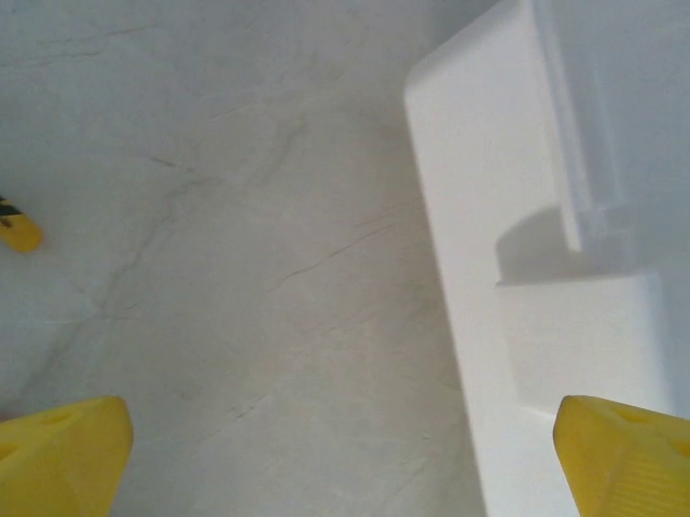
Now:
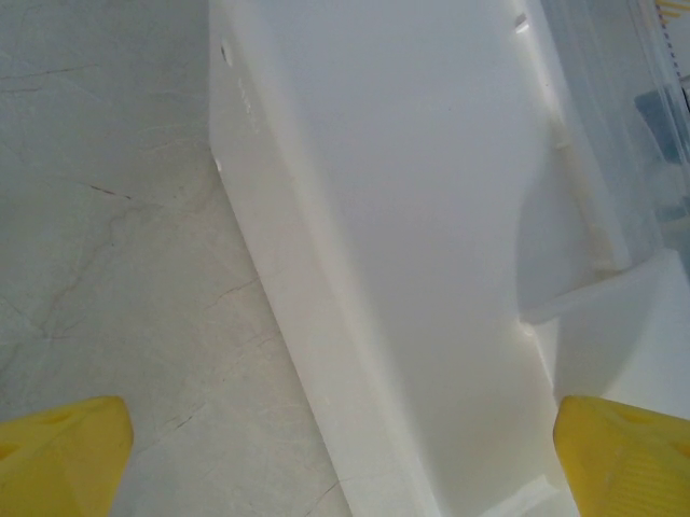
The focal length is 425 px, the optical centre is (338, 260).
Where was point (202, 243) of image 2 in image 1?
[265, 221]
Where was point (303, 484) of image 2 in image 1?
[368, 484]
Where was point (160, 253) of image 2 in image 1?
[221, 231]
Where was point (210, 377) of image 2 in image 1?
[273, 366]
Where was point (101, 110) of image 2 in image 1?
[162, 75]
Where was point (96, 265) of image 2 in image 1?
[156, 242]
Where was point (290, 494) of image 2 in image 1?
[354, 495]
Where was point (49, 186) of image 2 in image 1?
[108, 157]
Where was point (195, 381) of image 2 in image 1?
[257, 370]
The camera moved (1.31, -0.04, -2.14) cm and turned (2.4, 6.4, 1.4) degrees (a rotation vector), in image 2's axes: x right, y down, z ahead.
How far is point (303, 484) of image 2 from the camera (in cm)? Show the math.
In image 1: (368, 484)
Lens distortion: small
Corrected for the turn = (368, 484) rotated by (-2.4, -6.4, -1.4) degrees = (326, 506)
Shift in x = 326 - 303 = 23 px
Pixels from centre = 326 - 338 = -12 px
Depth = (focal length · move right - pixels from centre · move ahead) / shift = (425 · 1.31 - (-12) · (-2.14)) / 23 = (556.75 - 25.68) / 23 = 531.07 / 23 = 23.1 cm
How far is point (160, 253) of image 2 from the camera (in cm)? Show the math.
In image 1: (221, 231)
Lens distortion: small
Corrected for the turn = (221, 231) rotated by (-2.4, -6.4, -1.4) degrees = (168, 252)
Shift in x = 168 - 160 = 8 px, too small to triangulate
Estimated depth ≈ 20.3 cm
